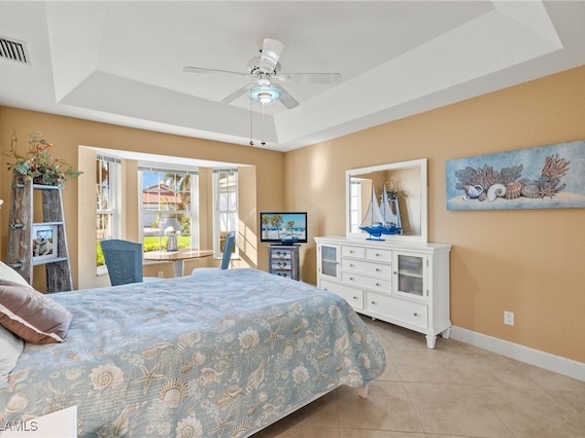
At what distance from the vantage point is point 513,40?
7.33 feet

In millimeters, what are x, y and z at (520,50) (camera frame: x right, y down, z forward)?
(1750, -1290, 2228)

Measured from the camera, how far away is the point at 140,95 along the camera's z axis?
11.0 ft

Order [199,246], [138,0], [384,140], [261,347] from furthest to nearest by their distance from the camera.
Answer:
[199,246], [384,140], [138,0], [261,347]

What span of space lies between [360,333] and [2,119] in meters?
4.05

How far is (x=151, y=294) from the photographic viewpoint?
7.19 ft

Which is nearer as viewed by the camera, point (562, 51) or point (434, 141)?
point (562, 51)

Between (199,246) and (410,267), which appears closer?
(410,267)

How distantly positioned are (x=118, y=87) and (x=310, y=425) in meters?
3.64

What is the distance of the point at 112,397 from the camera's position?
4.02ft

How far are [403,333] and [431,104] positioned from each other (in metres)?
2.50

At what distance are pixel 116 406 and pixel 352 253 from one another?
2809 millimetres

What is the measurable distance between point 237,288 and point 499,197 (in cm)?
250

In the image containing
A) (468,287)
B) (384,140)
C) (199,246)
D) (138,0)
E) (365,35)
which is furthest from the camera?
(199,246)

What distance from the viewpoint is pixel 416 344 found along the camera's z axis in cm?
295

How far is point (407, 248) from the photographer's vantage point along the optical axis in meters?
3.02

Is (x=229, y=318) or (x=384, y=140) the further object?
(x=384, y=140)

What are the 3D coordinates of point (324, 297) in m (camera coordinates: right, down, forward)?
(0.23, 0.55, 2.05)

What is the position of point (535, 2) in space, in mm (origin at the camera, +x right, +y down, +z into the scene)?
(1454, -1298, 1740)

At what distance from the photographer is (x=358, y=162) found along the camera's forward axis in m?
4.10

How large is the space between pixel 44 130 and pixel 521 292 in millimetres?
5127

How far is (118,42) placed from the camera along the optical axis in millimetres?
2466

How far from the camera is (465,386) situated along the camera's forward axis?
7.33ft
